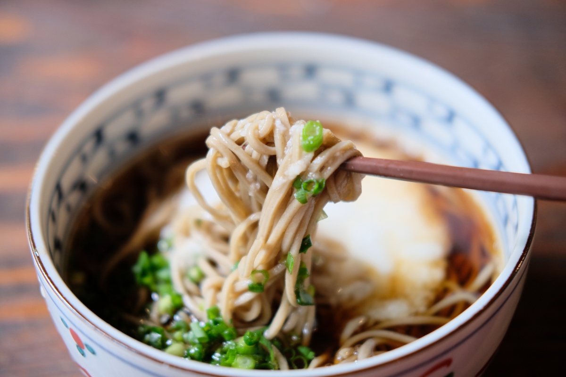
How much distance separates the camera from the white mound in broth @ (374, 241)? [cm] It's 25.2 cm away.
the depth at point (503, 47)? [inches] It's 12.9 in away.
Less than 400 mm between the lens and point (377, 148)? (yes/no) yes
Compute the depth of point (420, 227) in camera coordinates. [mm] Its depth is about 256 mm.
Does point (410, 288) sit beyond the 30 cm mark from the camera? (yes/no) no
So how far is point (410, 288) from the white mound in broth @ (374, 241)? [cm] About 2.0 cm apart.
